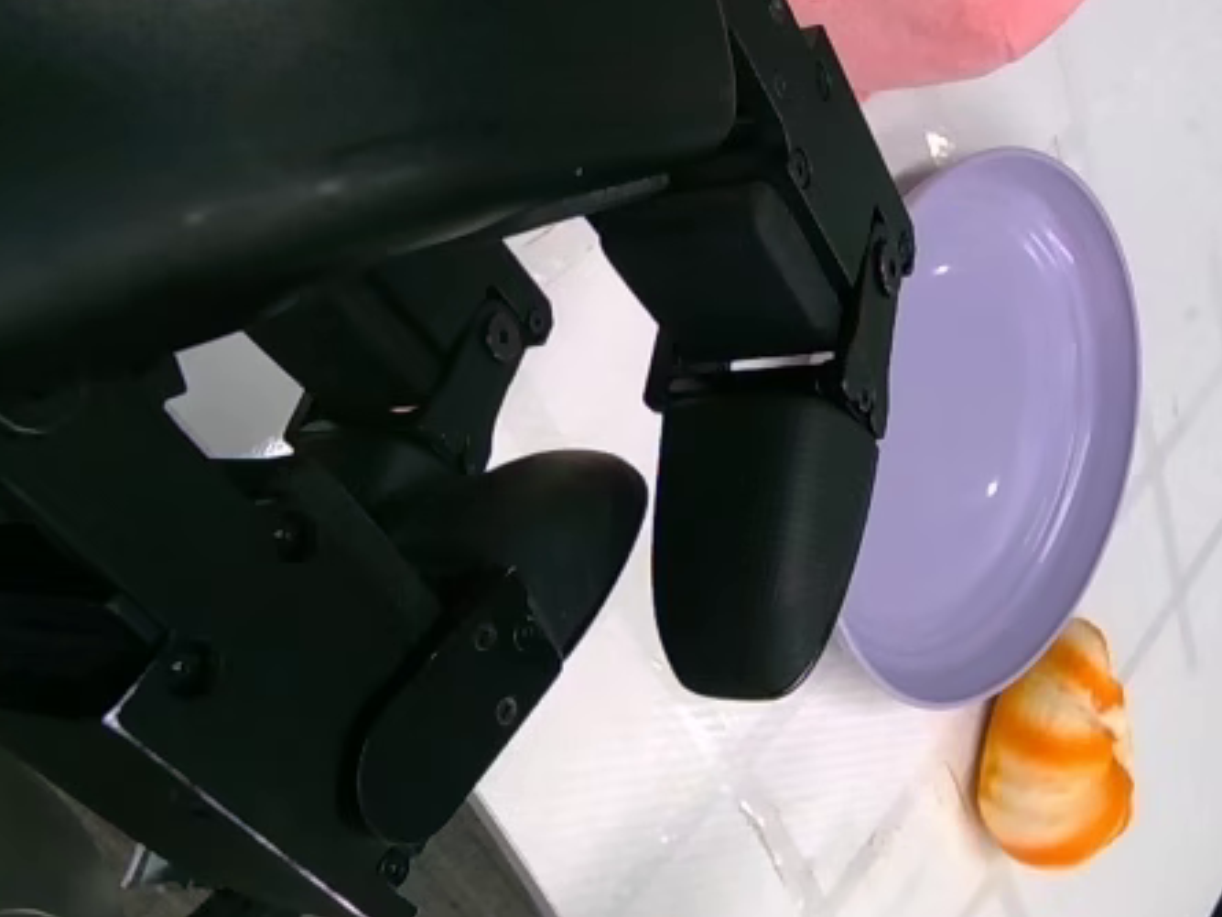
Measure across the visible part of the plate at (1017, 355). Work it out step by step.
Actual size ≈ 20.6 cm
Opposite edges: (960, 705), (1046, 157)
Size in pixels = √((1046 - 960)² + (705 - 157)²) = 555 px
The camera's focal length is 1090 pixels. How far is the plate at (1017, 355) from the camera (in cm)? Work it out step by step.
Distance from the camera = focal length · actual size / size in pixels = 1090 · 20.6 / 555 = 40.5 cm
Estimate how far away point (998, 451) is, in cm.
43.5
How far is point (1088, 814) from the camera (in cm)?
44.3
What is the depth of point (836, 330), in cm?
13.3
